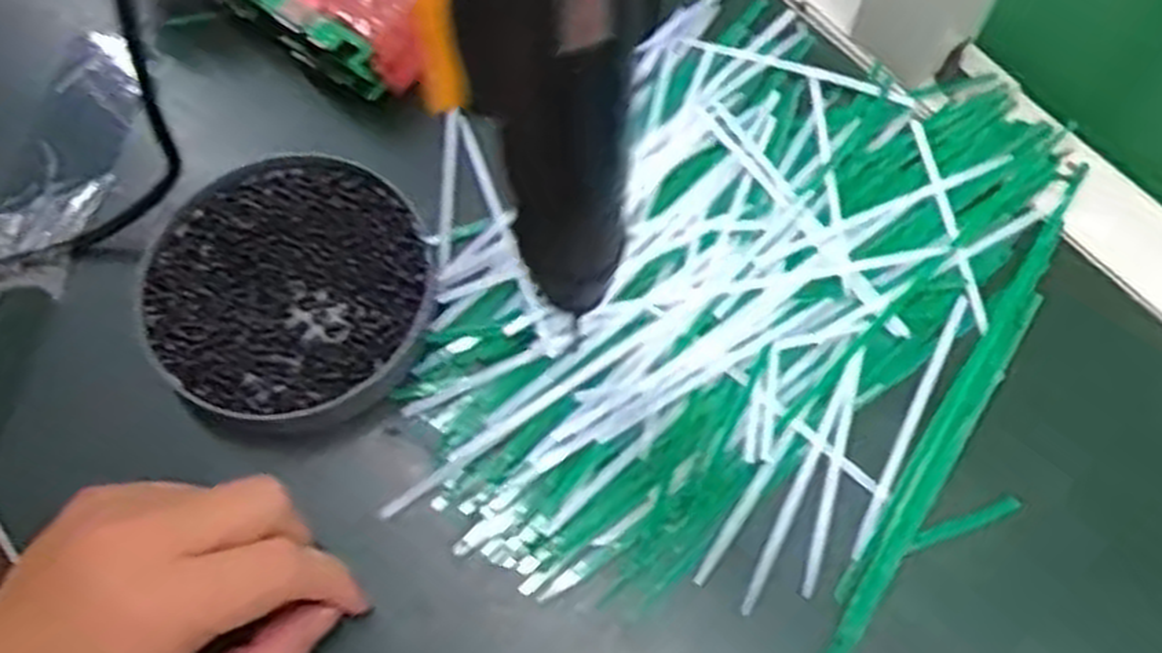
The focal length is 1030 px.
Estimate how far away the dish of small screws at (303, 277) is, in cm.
40.8
